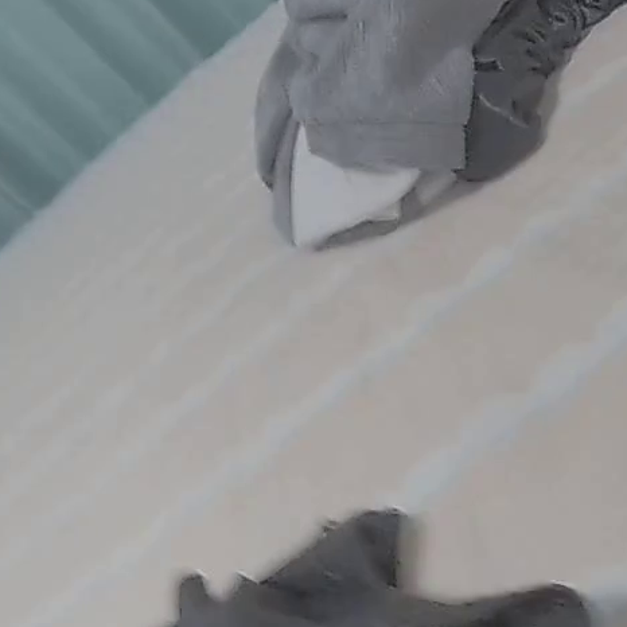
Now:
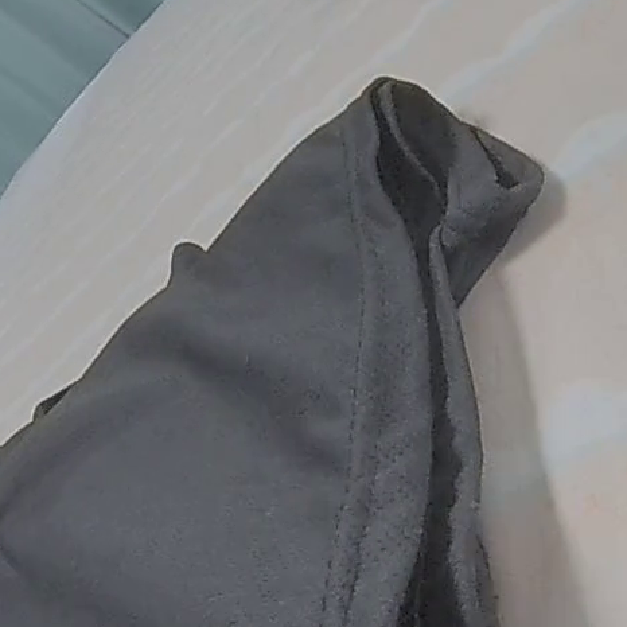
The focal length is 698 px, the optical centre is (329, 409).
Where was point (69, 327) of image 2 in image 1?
[15, 598]
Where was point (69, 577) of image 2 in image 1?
out of view
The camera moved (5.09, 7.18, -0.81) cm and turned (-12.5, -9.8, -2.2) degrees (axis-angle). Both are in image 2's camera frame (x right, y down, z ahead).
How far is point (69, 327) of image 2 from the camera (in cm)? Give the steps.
In image 1: (15, 598)
Lens distortion: too large to triangulate
Estimated depth ≈ 44.7 cm
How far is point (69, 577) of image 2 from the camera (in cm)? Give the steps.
In image 1: out of view, so can't triangulate
Estimated depth ≈ 21.1 cm
